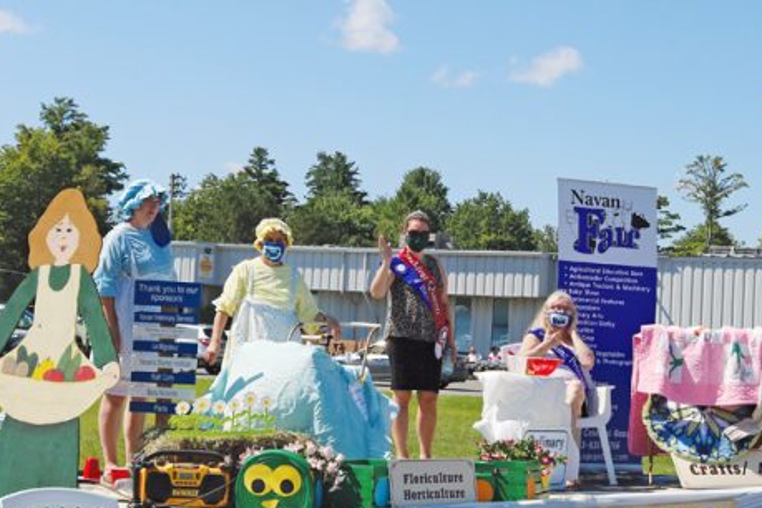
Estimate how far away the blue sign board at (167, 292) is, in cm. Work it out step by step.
Edge pixels: (133, 292), (201, 296)
True size ~ 38.4 cm
Size in pixels = sqrt((201 - 133)**2 + (296 - 292)**2) = 68 px
Focal length ~ 1290 px
Distance = focal length * true size / size in pixels = 1290 * 38.4 / 68 = 728.5 cm
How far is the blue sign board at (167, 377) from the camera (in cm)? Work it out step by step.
Edge pixels: (130, 378), (196, 378)
True size ~ 37.6 cm
Size in pixels = 196 - 130 = 66 px
Distance = focal length * true size / size in pixels = 1290 * 37.6 / 66 = 734.9 cm
